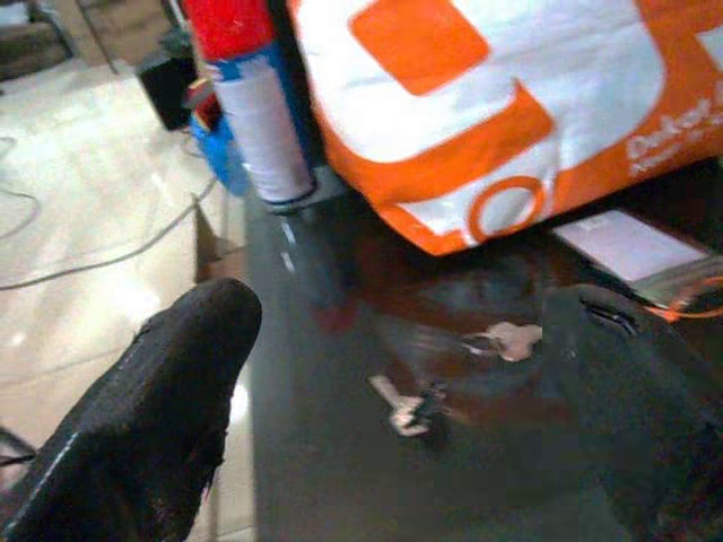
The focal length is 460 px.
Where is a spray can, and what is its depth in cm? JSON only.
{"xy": [234, 31], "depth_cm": 34.8}
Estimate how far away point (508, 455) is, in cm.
24.2
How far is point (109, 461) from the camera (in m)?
0.06
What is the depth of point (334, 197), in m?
0.45
